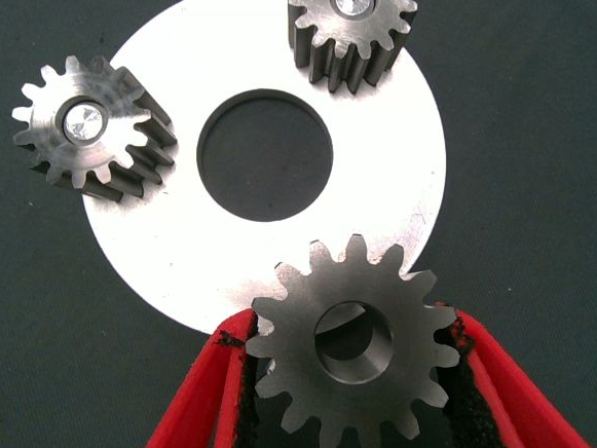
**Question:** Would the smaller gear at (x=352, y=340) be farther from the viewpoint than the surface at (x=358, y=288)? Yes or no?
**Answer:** yes

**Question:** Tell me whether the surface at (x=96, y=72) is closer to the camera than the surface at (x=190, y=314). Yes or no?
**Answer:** yes

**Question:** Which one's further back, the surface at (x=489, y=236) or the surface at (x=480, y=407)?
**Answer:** In this photo, of the surface at (x=489, y=236) and the surface at (x=480, y=407), the more distant one is the surface at (x=489, y=236).

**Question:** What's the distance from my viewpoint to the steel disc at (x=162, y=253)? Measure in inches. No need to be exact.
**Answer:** The distance between the lens and the steel disc at (x=162, y=253) is 6 inches.

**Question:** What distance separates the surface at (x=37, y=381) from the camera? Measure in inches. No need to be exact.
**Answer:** The surface at (x=37, y=381) sits 6 inches from the camera.

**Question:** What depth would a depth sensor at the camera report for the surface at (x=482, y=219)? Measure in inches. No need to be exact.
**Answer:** The distance from the camera to the surface at (x=482, y=219) comes out to 6 inches.

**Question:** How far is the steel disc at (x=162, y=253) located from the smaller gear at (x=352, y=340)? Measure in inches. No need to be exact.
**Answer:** The estimated distance from the smaller gear at (x=352, y=340) to the steel disc at (x=162, y=253) is 3 inches.

